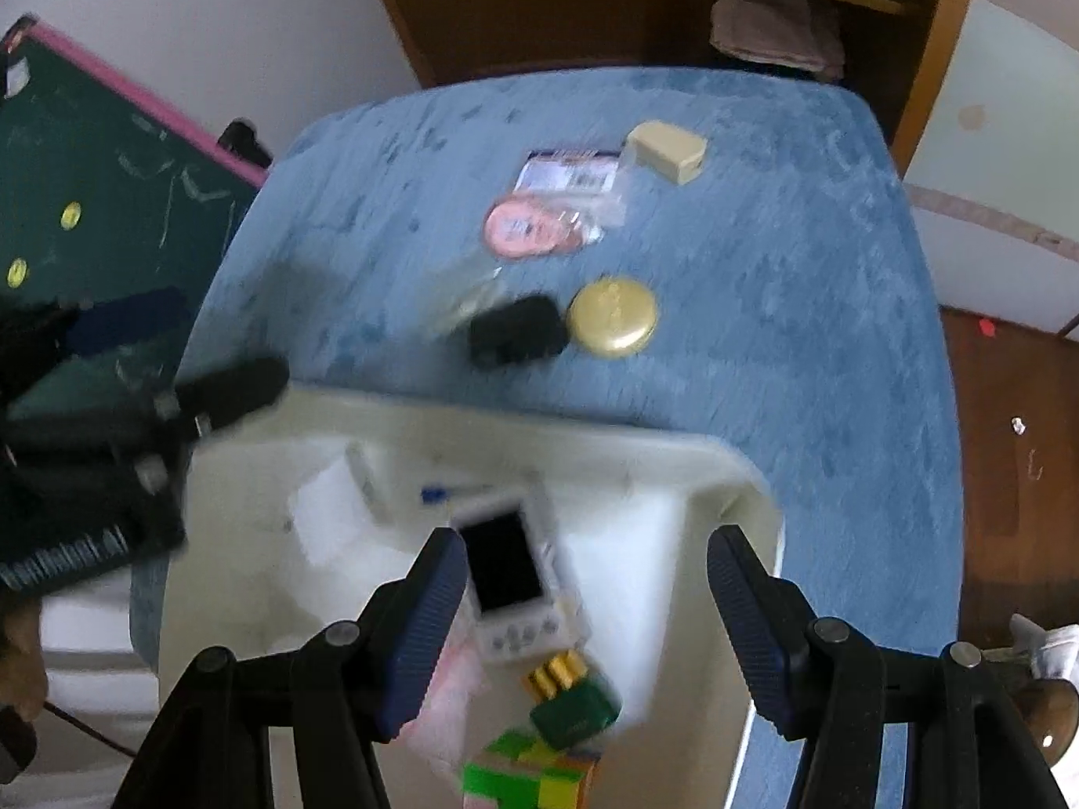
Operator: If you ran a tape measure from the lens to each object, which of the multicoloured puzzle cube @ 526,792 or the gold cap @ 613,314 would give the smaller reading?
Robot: the multicoloured puzzle cube
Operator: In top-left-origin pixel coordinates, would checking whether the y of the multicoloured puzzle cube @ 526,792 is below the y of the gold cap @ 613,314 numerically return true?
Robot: no
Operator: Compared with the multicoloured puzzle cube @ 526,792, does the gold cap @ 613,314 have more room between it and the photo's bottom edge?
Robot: yes
